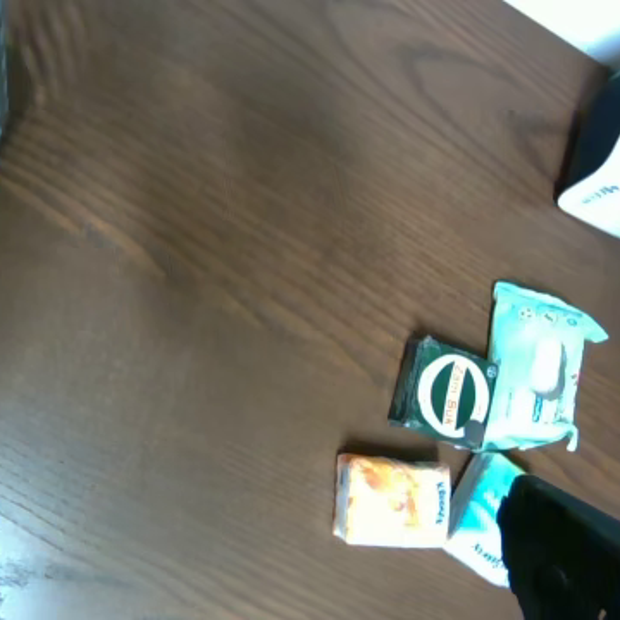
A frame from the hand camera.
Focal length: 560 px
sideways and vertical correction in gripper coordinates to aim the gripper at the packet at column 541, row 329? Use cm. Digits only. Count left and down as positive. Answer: [-23.1, 12.0]
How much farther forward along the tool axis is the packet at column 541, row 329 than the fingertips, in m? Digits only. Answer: 0.291
